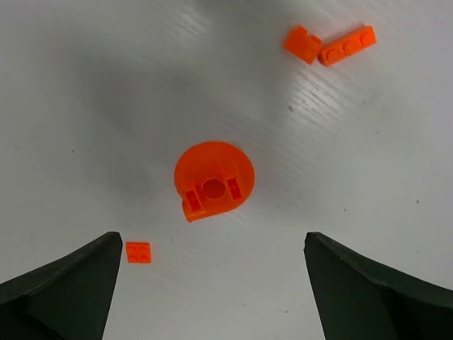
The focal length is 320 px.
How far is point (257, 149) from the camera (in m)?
0.18
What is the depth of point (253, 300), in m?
0.24
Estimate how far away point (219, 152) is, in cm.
18.0
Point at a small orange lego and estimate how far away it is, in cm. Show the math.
Location: (301, 45)
Edge pixels: (288, 34), (318, 52)
Span in the image = sqrt((318 - 288)^2 + (52 - 34)^2) = 35 px
Real span: about 1.6 cm
Distance = focal length * real span / span in the image = 320 * 1.6 / 35 = 14.6 cm
